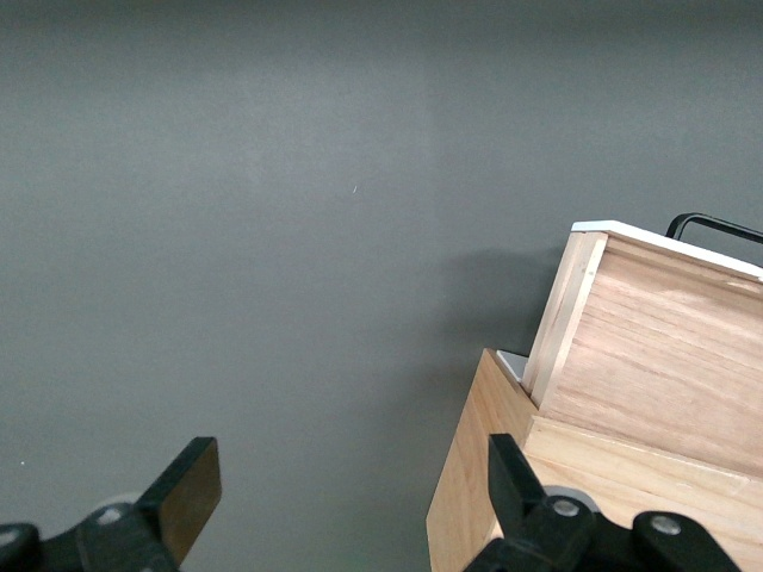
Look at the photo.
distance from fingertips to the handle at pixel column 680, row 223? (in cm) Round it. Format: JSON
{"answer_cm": 39}
